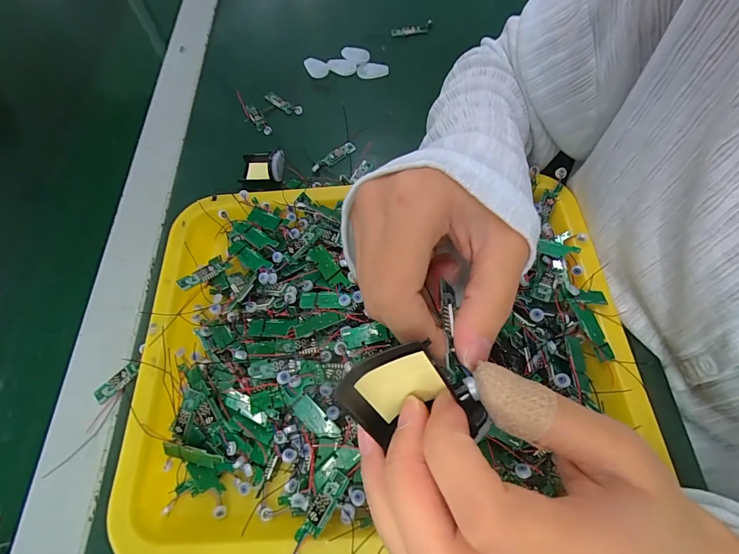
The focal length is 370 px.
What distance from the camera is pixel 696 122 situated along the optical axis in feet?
0.635

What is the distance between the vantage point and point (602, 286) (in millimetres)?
256

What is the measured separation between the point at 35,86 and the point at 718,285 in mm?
1684

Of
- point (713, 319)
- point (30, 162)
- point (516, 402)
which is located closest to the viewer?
point (516, 402)

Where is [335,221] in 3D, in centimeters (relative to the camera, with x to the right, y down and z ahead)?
(-2.5, -4.1, 27.2)

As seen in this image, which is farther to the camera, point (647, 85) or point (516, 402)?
point (647, 85)

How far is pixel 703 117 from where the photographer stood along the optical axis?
190 mm

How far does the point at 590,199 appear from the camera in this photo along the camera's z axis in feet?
0.882

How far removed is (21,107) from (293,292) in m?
1.468

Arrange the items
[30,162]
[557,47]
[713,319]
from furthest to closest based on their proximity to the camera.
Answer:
[30,162] → [557,47] → [713,319]

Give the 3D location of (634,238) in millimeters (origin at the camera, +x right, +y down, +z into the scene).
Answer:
(175, -25, 242)

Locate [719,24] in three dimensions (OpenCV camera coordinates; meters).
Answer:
(0.164, -0.119, 0.171)

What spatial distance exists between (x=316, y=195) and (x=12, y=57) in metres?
1.352

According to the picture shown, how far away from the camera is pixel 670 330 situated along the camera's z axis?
9.32 inches

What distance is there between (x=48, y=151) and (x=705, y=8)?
174.0 centimetres

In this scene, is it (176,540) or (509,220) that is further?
(176,540)

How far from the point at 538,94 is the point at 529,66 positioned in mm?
19

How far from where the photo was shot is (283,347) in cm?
24.4

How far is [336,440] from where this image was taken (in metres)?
0.223

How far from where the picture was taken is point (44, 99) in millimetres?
1194

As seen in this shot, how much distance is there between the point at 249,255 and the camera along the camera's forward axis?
0.284m

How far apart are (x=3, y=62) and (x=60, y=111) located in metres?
0.224

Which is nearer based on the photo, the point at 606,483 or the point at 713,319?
the point at 606,483
